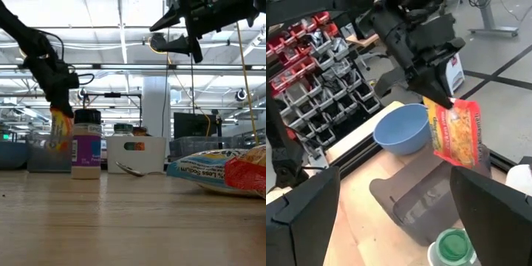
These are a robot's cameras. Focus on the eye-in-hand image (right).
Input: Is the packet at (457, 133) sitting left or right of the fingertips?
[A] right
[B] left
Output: A
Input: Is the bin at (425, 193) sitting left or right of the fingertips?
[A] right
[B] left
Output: A
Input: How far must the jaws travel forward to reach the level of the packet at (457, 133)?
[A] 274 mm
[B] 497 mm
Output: A
